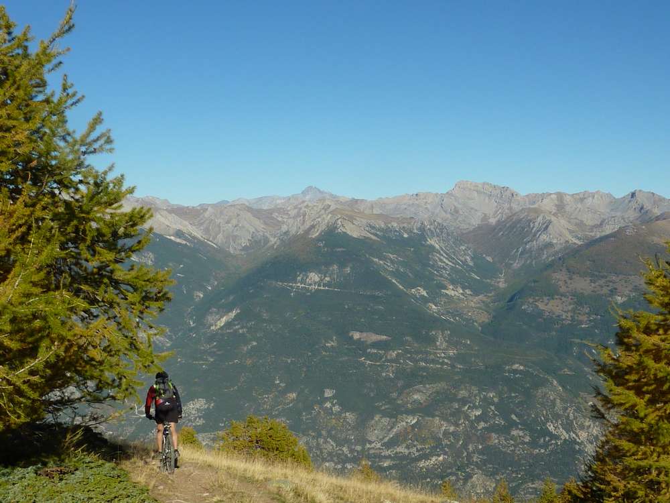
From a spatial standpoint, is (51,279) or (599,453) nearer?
(51,279)

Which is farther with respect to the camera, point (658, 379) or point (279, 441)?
point (279, 441)

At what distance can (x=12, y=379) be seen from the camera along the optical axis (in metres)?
8.66

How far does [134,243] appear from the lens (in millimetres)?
16047

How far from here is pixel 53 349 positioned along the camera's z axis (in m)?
9.41

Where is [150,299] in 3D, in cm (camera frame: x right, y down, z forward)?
(-610, 158, 1495)

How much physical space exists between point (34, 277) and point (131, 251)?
6766 mm

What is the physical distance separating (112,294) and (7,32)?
8.43 meters

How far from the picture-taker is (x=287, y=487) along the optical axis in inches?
652

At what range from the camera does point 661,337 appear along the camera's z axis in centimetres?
1741

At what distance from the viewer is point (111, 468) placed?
1398 centimetres

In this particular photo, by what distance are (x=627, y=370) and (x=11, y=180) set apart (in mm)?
23232

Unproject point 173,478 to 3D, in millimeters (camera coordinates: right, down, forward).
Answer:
(-5568, 7837, 15625)

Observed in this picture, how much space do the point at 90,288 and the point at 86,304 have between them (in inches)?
155

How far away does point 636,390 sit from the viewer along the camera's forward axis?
58.2ft

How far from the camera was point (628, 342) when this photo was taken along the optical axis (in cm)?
1928

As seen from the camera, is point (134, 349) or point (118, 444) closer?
point (134, 349)

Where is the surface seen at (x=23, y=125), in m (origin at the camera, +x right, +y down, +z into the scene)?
(-8.30, -3.35, 12.05)

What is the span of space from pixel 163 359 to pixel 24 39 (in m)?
10.6

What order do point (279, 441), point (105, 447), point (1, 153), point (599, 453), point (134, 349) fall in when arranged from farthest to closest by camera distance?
1. point (279, 441)
2. point (599, 453)
3. point (105, 447)
4. point (134, 349)
5. point (1, 153)

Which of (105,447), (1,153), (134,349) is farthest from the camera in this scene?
(105,447)

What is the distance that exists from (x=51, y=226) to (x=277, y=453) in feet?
115

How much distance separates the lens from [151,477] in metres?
15.0
